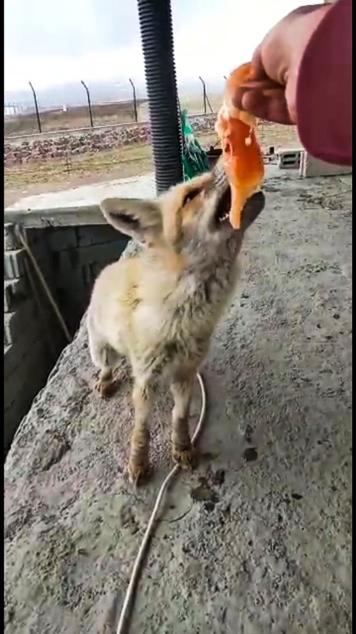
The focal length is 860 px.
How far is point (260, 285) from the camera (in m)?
1.380
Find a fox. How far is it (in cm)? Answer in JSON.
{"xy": [165, 299], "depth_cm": 108.6}
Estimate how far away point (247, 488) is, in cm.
108.8
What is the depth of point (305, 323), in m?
1.286
